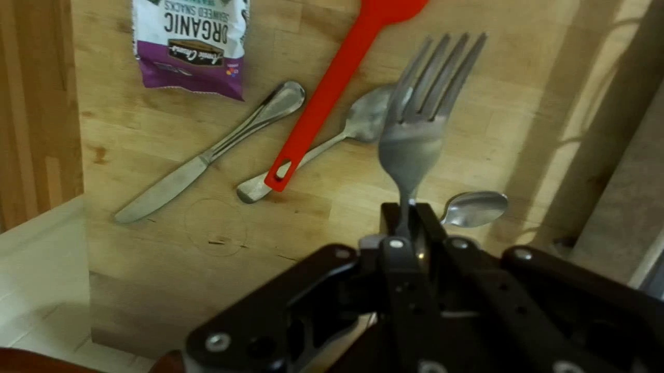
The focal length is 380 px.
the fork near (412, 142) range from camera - 6.1 in
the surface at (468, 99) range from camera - 12.5 in
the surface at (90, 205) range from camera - 16.1 in
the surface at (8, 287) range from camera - 24.5 in
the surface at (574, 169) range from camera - 12.8 in
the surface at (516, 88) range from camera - 12.1 in
